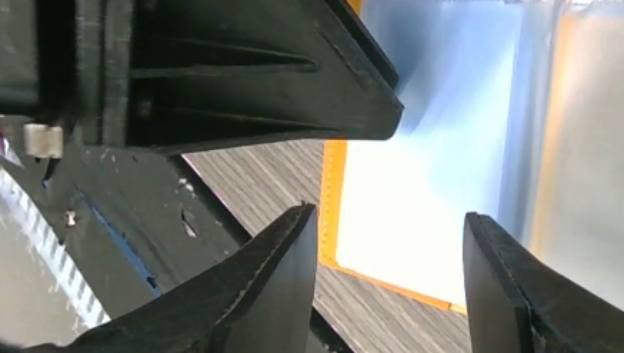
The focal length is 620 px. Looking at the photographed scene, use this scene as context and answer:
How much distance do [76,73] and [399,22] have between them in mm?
100

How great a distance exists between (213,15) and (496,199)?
0.308 ft

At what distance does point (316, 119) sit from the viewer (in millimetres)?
177

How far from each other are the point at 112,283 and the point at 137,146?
7.93 inches

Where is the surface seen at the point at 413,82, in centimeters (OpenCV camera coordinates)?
(3.3, -3.0, 19.6)

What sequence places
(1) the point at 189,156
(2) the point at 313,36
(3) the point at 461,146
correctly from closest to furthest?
(2) the point at 313,36 → (3) the point at 461,146 → (1) the point at 189,156

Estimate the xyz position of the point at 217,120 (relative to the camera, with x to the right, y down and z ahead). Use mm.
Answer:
(-25, -15, 171)

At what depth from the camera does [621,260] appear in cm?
15.5

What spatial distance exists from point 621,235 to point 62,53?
0.463 feet

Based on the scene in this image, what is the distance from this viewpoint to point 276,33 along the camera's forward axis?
0.513ft

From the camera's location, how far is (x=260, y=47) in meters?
0.159

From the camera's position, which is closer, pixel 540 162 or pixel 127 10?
pixel 127 10

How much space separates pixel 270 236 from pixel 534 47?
0.090 m

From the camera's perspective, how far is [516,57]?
0.546 feet

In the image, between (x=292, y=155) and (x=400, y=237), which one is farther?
(x=292, y=155)

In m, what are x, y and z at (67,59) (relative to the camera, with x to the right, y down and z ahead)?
(-0.052, -0.026, 0.141)

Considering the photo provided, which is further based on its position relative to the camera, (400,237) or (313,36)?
(400,237)

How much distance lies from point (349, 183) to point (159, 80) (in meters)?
0.080

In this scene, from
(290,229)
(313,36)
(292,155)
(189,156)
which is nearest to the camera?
(290,229)

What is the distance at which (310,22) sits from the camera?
0.508ft

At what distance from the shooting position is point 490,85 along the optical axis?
174mm

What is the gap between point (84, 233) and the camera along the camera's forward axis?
35.0 cm

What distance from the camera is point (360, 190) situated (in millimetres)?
214
